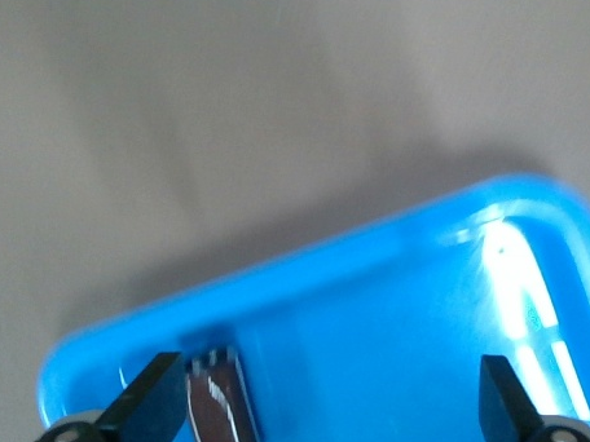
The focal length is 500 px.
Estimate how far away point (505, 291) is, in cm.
22.8
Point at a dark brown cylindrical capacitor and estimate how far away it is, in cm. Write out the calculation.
Position in the image: (220, 414)
Edge pixels: (193, 429), (251, 415)
Span in the image = √((251 - 193)² + (429 - 415)²) = 60 px
True span ≈ 2.5 cm
Depth = focal length · true span / span in the image = 500 · 2.5 / 60 = 20.8 cm
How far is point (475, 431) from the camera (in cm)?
24.0
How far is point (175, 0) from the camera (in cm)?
22.2
